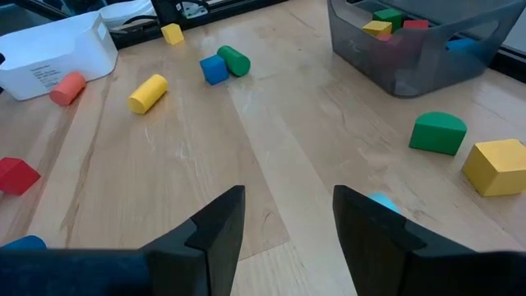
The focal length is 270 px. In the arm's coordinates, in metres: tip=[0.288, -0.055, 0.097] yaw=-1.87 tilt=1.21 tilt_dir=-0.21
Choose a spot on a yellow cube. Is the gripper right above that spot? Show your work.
Yellow cube: pixel (497, 167)
Where the gripper would land: (312, 291)
Error right in the image ≈ 0.142 m
Error up in the image ≈ 0.064 m
Image right, in the arm's axes = (cos(yaw), sin(yaw)) = (cos(-1.87), sin(-1.87)) = (-0.295, -0.956)
Image up, in the arm's axes = (-sin(yaw), cos(yaw)) = (0.956, -0.295)
Move = error right · image right + error up · image up = 0.142 · (-0.295, -0.956) + 0.064 · (0.956, -0.295) = (0.019, -0.155) m
New position = tip + move = (0.288, -0.055) + (0.019, -0.155) = (0.307, -0.210) m
Distance to move = √(0.019² + (-0.155)²) = 0.156 m
Lined up (within 0.02 m)? 0.156 ≥ 0.02, so no
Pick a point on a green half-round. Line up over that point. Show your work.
Green half-round: pixel (438, 134)
Where the gripper would land: (312, 291)
Error right in the image ≈ 0.126 m
Error up in the image ≈ 0.112 m
Image right, in the arm's axes = (cos(yaw), sin(yaw)) = (cos(-1.87), sin(-1.87)) = (-0.295, -0.956)
Image up, in the arm's axes = (-sin(yaw), cos(yaw)) = (0.956, -0.295)
Move = error right · image right + error up · image up = 0.126 · (-0.295, -0.956) + 0.112 · (0.956, -0.295) = (0.070, -0.153) m
New position = tip + move = (0.288, -0.055) + (0.070, -0.153) = (0.358, -0.208) m
Distance to move = √(0.070² + (-0.153)²) = 0.168 m
Already lined up (within 0.02 m)? 0.168 ≥ 0.02, so no
